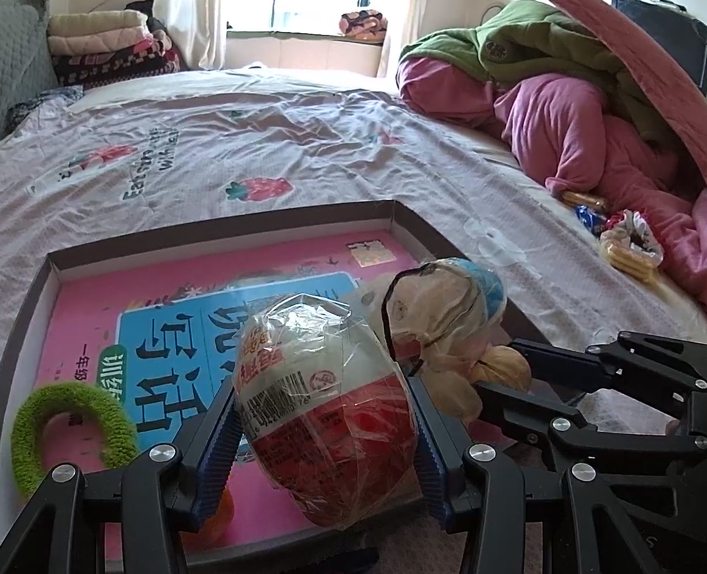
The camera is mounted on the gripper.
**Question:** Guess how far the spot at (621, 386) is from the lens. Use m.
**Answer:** About 0.132 m.

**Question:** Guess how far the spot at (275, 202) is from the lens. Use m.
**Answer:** About 0.350 m.

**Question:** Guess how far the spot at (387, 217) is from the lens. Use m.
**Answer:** About 0.313 m.

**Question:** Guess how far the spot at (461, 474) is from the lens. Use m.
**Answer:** About 0.073 m.

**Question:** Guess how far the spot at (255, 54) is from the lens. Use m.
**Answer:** About 2.208 m.

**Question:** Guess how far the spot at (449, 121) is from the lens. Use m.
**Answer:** About 0.809 m.

